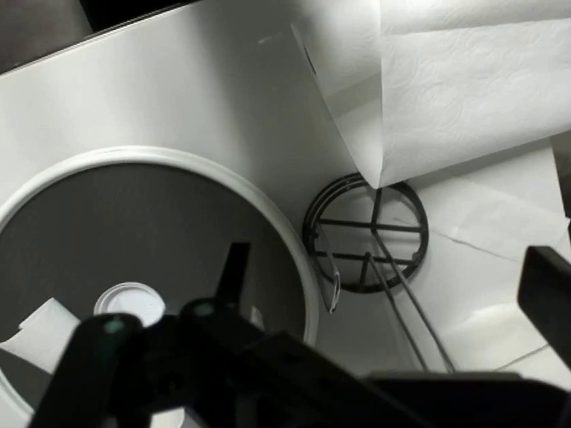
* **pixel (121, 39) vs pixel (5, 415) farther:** Pixel (5, 415).
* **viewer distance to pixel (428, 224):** 669 mm.
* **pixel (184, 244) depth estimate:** 640 mm.
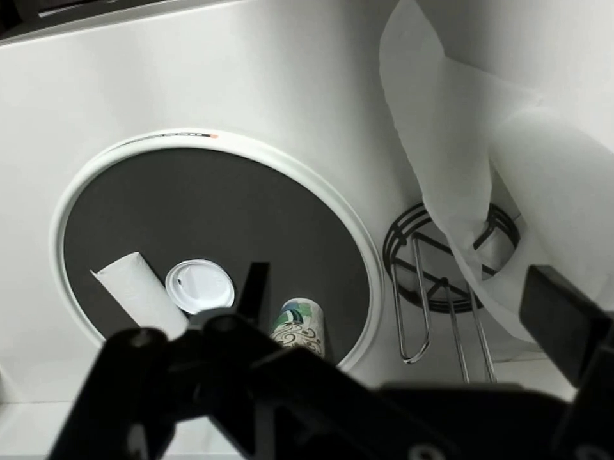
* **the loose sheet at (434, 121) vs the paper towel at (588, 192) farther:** The loose sheet.
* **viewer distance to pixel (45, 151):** 575 mm.
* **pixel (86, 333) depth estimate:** 701 mm.
